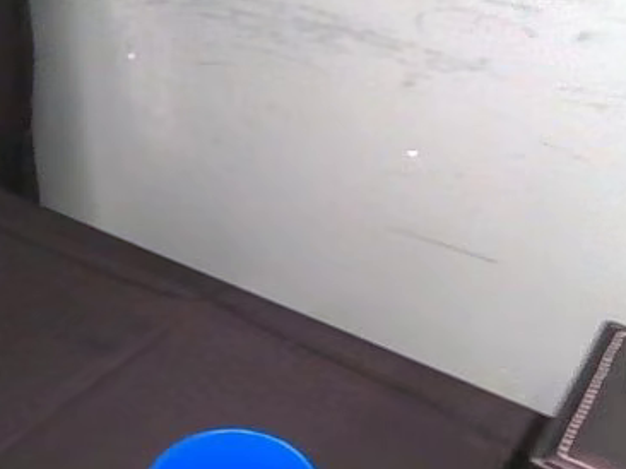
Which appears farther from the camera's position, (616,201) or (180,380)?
(616,201)

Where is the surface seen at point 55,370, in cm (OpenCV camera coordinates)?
(-17.1, 9.0, 43.0)

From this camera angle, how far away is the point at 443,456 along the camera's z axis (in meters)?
0.393

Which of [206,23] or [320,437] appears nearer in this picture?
[320,437]

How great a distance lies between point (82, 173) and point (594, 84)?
716 mm

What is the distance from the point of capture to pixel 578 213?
24.95 inches

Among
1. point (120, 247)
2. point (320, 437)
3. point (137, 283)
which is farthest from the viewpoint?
point (120, 247)

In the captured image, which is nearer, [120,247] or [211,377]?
[211,377]

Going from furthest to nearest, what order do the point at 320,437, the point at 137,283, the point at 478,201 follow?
the point at 478,201, the point at 137,283, the point at 320,437

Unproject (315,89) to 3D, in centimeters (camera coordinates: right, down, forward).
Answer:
(0.1, -15.3, 74.0)

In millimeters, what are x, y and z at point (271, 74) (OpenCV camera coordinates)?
(-48, -176, 763)

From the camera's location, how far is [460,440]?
0.406 metres

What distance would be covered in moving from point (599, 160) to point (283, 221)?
36.3 centimetres

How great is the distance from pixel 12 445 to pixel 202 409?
0.373 ft

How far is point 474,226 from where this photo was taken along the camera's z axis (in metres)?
0.694

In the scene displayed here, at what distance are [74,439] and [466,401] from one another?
0.247 meters

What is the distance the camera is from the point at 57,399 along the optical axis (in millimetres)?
405

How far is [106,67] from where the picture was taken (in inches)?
35.25

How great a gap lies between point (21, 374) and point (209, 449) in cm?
23.2

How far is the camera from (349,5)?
0.684m

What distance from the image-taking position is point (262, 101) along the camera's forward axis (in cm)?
78.2

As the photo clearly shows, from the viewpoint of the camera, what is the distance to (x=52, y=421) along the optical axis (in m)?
0.388

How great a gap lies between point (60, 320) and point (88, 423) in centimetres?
11.1
